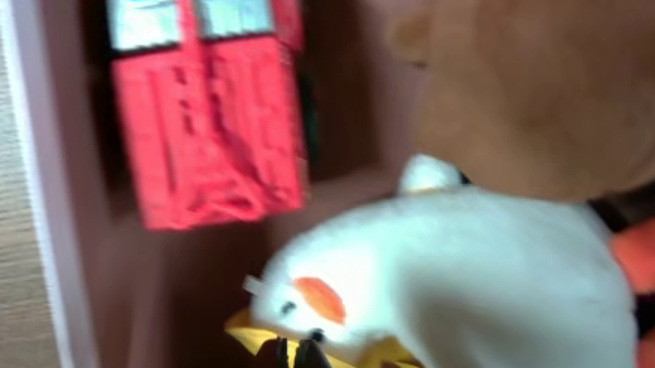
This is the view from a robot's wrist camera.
depth of the spot at pixel (68,314) ... 112mm
camera depth of the spot at pixel (474,314) ... 148mm
depth of the spot at pixel (601,180) ... 134mm
the spot at pixel (124,51) vs the spot at pixel (296,270) farther ... the spot at pixel (296,270)
estimated depth of the spot at pixel (266,30) ... 127mm
the spot at pixel (214,2) z distance from camera ... 123mm
straight-line distance the spot at pixel (124,51) to the spot at pixel (601,180) ... 132mm
